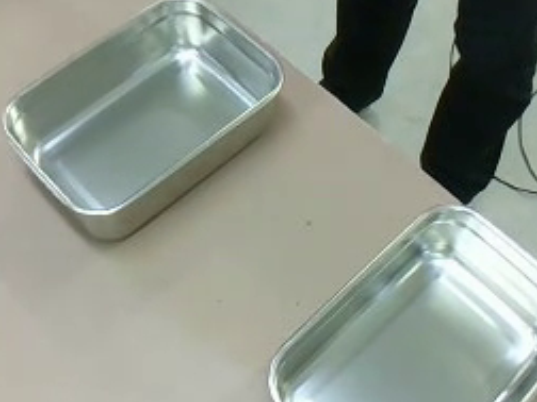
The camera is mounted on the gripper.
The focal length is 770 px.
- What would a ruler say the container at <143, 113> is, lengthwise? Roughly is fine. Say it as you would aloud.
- Nineteen centimetres.
